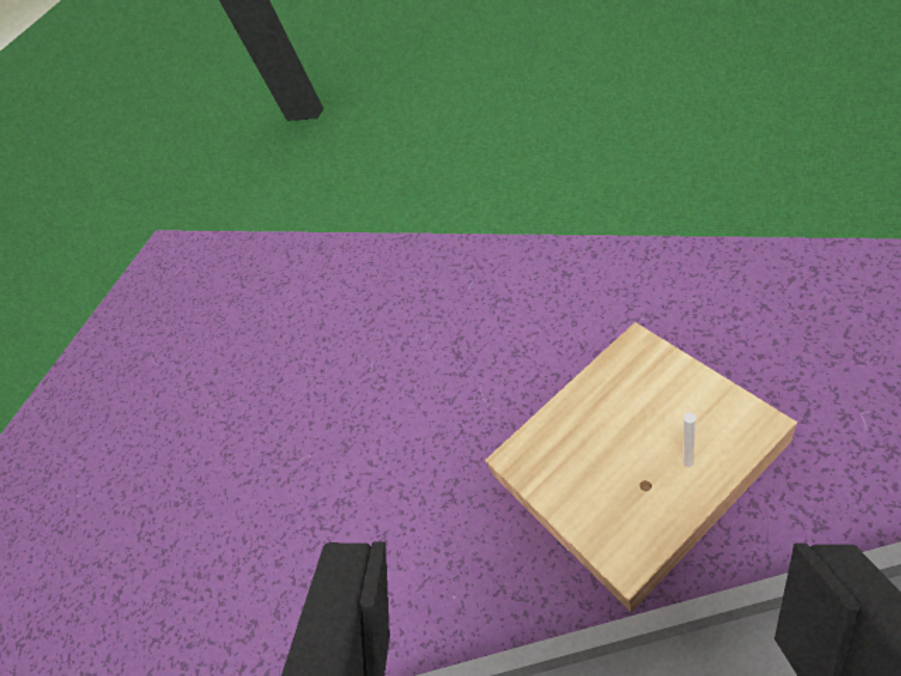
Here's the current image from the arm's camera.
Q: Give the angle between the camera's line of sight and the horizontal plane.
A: 49°.
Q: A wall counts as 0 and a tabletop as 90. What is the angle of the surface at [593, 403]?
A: 90°.
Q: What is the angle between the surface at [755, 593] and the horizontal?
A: 1°.
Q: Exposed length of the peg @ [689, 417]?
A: 4 cm.
